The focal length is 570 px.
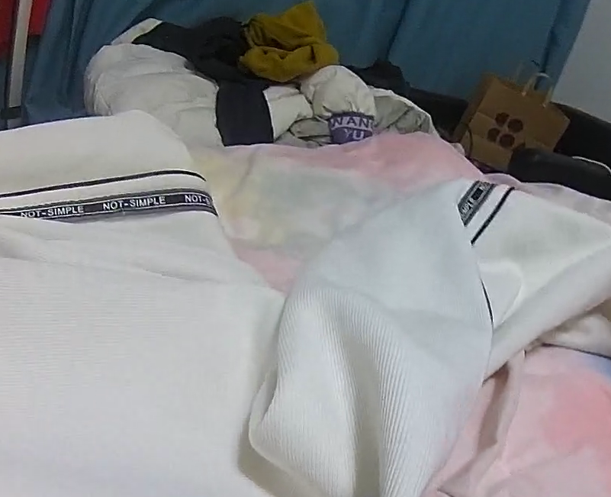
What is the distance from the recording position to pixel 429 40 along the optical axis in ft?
6.154

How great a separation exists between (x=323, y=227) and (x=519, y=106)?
1.502m

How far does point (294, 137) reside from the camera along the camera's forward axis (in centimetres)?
125.0

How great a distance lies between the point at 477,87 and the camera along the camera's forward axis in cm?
193.0

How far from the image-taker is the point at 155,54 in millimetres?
1333

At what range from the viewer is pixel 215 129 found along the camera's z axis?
1165mm

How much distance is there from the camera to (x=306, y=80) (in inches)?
51.49

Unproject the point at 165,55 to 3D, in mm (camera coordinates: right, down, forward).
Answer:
(-354, -491, 1346)

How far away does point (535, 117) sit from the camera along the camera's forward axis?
1817 mm

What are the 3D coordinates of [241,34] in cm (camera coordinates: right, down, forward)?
(-17.4, -55.0, 138.7)

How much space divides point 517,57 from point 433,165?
1.573 meters

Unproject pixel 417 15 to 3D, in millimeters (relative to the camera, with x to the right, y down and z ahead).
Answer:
(345, -805, 1807)

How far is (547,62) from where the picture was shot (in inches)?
83.64

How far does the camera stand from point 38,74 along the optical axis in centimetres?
143.5

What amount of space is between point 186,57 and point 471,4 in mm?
1070
